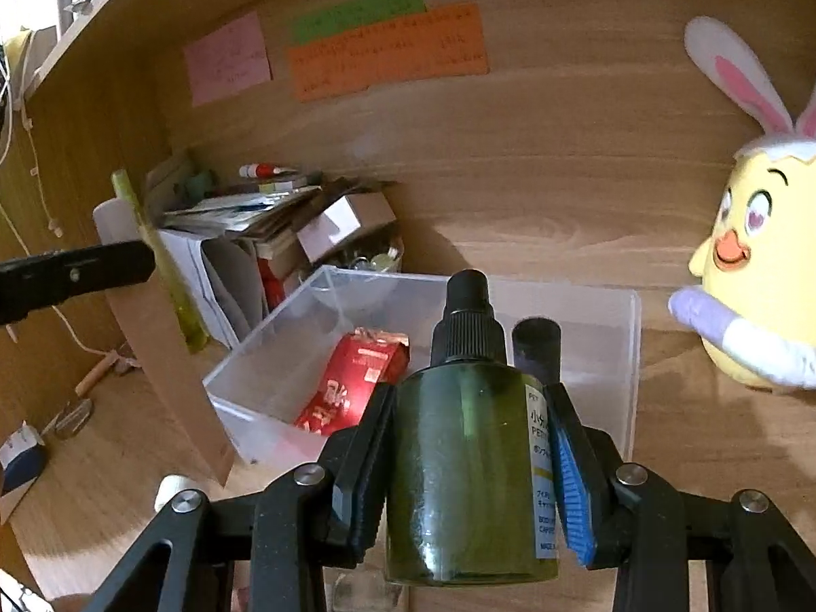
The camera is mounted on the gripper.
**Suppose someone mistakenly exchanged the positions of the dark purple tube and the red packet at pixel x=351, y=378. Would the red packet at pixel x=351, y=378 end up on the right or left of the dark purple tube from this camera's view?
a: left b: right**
b

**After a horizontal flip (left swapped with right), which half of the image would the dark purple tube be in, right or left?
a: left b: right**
a

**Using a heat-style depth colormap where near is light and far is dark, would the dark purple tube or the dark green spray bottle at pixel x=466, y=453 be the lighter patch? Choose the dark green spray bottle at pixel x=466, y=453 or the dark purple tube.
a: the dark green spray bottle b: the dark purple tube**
a

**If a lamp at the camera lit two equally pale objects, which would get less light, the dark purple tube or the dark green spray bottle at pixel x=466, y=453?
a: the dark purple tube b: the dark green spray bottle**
a

